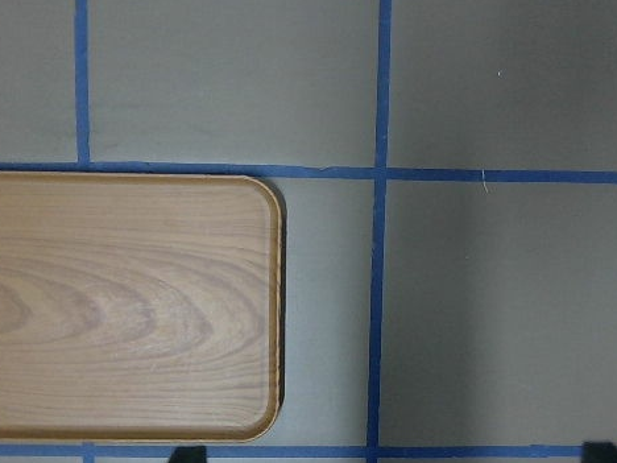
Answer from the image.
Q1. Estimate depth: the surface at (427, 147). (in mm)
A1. 507 mm.

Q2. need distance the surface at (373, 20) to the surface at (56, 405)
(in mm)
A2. I'd say 416 mm.

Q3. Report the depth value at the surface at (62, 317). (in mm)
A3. Close to 520 mm.

